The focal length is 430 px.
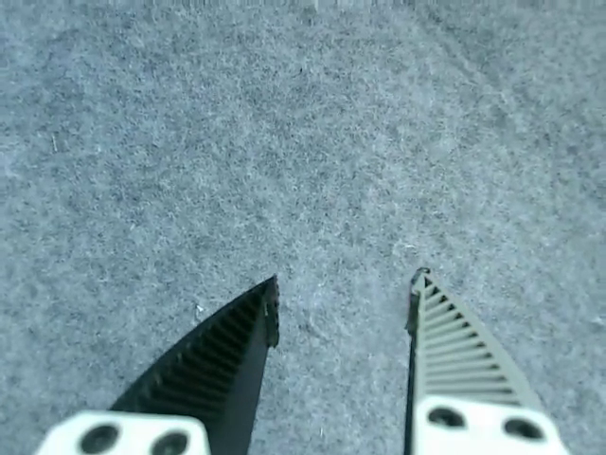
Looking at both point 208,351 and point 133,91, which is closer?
point 208,351

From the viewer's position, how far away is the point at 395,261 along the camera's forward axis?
179 mm

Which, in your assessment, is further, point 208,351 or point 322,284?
point 322,284

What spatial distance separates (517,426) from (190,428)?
0.187 feet

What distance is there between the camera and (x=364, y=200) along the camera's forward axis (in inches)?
7.05

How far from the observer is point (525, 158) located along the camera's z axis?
0.595ft

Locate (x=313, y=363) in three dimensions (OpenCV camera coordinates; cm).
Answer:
(0.5, 5.6, 17.8)

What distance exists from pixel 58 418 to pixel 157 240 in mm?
83

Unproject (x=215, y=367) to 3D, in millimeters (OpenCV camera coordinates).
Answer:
(-19, 31, 95)

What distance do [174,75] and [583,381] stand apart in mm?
215

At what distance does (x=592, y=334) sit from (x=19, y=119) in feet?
0.836

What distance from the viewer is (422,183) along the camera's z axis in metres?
0.180

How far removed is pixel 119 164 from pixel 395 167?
4.48 inches

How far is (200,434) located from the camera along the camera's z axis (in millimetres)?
72

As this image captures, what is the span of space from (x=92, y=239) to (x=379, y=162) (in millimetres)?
122

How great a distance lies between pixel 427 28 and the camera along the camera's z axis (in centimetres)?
17.9

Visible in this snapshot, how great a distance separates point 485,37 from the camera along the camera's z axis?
0.180 metres

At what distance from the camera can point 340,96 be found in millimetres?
179

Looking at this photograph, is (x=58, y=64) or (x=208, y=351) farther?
(x=58, y=64)

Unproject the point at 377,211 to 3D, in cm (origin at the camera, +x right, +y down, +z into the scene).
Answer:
(3.1, -0.7, 17.9)

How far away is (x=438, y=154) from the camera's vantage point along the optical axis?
0.180m
